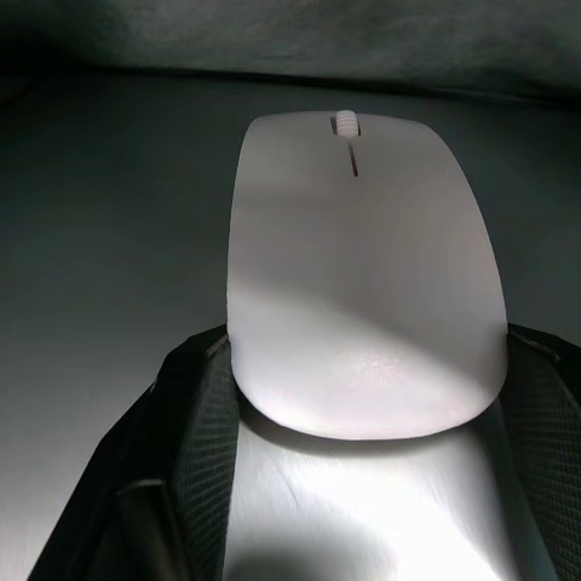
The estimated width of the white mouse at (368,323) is 6 centimetres.
